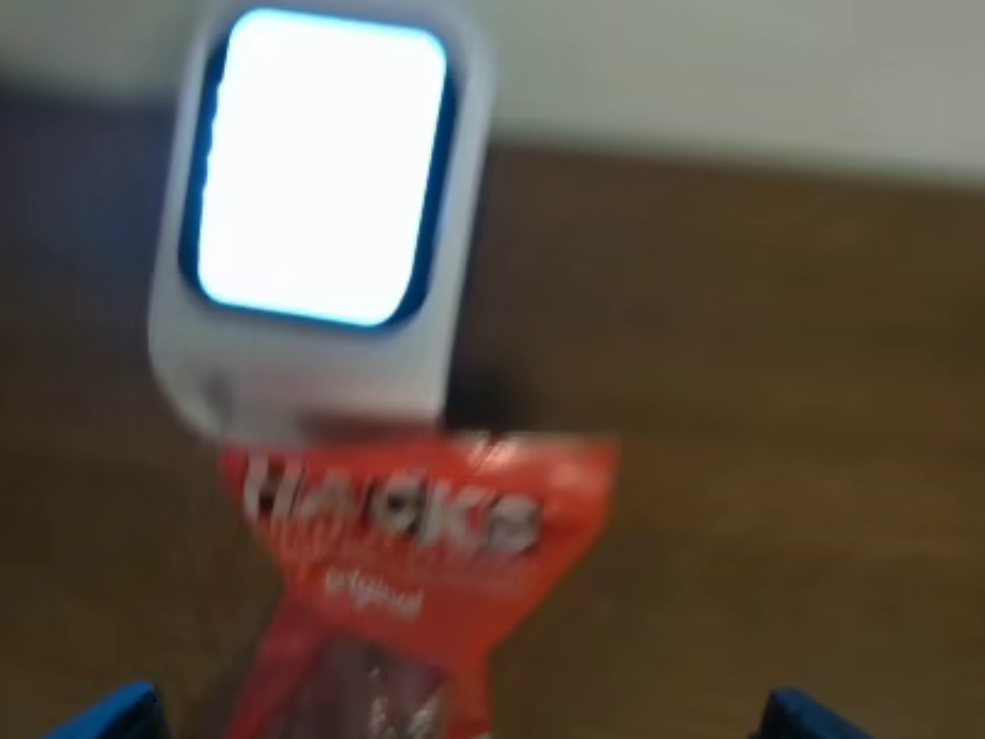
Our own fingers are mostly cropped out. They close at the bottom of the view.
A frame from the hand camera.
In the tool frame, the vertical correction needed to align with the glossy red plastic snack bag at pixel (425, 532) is 43 mm down.
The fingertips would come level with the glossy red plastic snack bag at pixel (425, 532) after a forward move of 114 mm.
